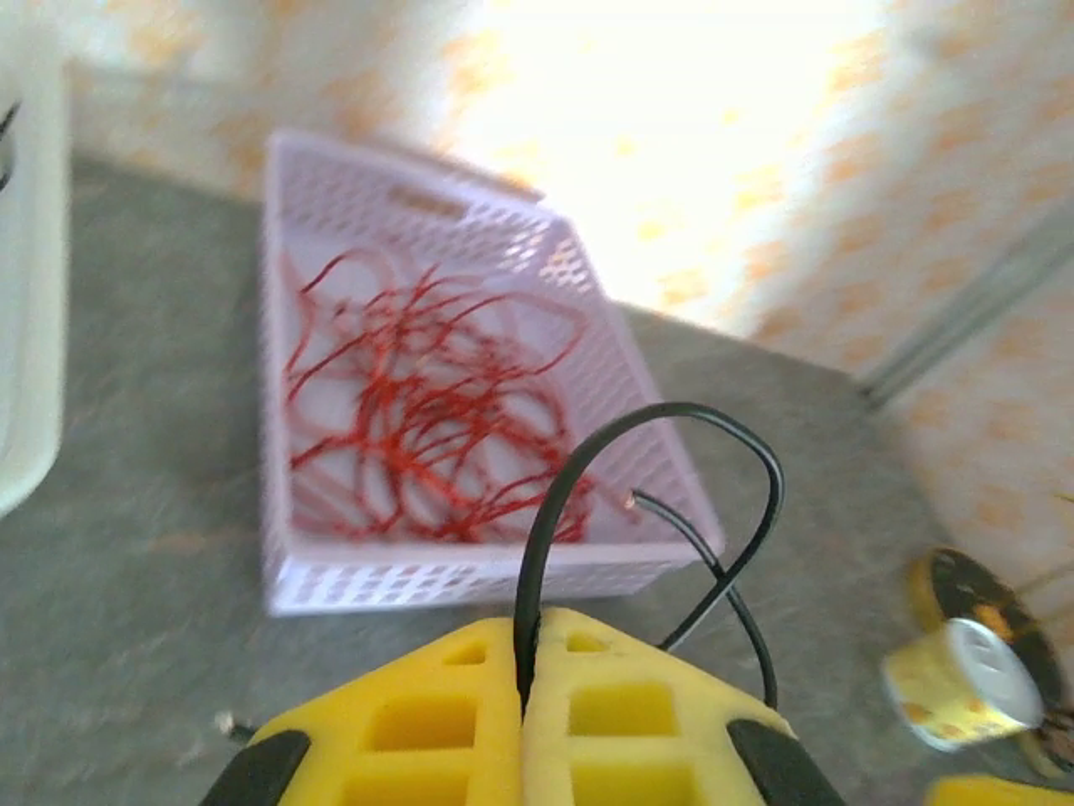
the small tin can at 960,687 measured width: 9.5 centimetres
distance between the white perforated plastic basket at 338,197 and the small tin can at 960,687: 57.1 centimetres
the white perforated plastic basket at 338,197 depth: 50.4 centimetres
camera range to the small tin can at 960,687: 45.2 centimetres
